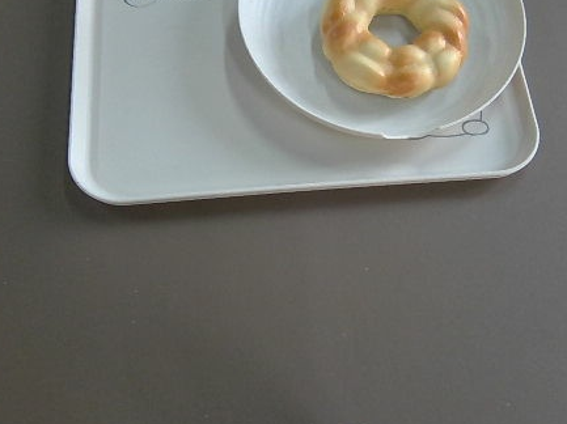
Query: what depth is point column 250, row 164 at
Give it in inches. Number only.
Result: 15.6
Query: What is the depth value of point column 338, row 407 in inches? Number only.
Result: 13.6
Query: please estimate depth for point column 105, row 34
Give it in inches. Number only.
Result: 17.0
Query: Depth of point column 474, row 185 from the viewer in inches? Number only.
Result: 15.5
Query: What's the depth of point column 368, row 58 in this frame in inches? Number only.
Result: 15.5
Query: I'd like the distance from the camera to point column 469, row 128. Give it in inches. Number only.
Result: 16.0
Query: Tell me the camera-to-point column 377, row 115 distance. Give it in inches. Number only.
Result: 15.9
